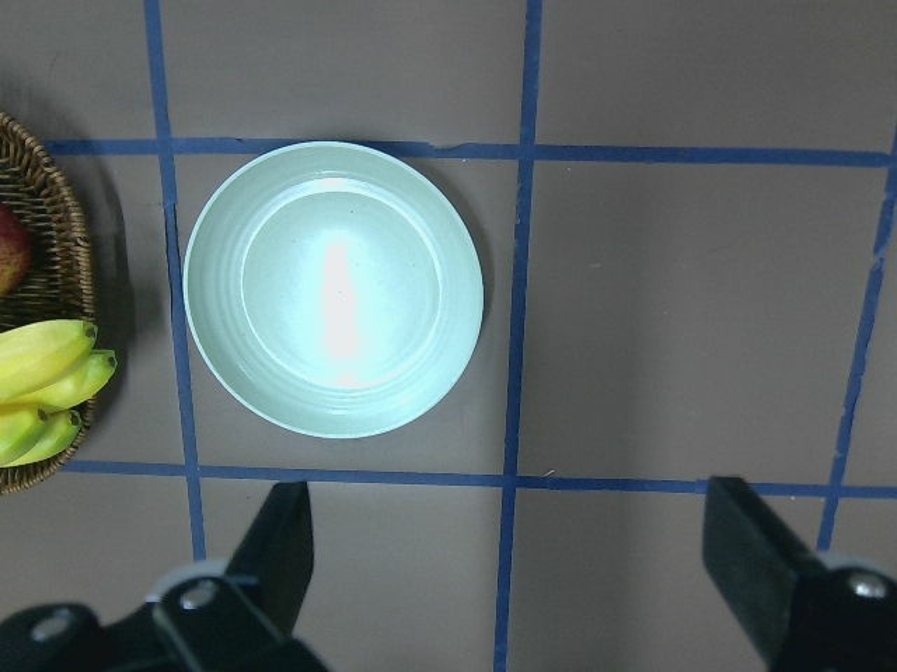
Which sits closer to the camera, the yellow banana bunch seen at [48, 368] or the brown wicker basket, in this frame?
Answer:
the yellow banana bunch
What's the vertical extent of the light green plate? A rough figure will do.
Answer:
about 23 millimeters
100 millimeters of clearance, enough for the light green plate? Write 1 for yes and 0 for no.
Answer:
0
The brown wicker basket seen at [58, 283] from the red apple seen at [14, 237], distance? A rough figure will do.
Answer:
about 40 millimeters
